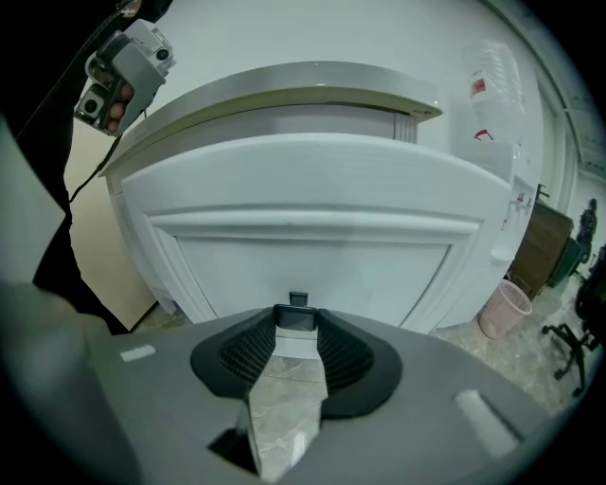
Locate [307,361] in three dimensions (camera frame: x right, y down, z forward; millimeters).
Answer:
(26, 494, 480)

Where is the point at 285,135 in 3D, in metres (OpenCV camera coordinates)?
(-0.010, -0.066, 0.079)

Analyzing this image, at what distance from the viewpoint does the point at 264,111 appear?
0.18 m

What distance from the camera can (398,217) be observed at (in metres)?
0.09

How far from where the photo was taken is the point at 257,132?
8.00 inches

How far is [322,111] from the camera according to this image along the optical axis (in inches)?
7.03

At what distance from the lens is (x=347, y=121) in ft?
0.60

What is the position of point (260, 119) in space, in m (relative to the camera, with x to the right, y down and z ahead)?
(-0.066, -0.200, 0.192)

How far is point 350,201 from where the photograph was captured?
3.59 inches

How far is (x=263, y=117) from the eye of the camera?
0.19m

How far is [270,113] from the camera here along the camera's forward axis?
0.608 feet

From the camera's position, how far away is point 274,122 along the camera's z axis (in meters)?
0.19
